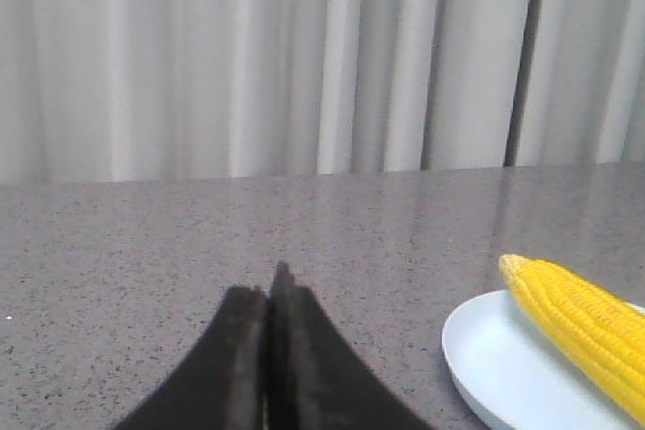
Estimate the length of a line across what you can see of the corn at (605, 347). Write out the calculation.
Real size ~ 5.0 cm
Endpoints: (583, 372), (637, 312)
Apparent size = sqrt((637 - 583)**2 + (372 - 312)**2) = 81 px
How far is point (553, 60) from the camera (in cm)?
79.9
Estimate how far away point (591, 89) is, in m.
0.836
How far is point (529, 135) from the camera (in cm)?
83.0
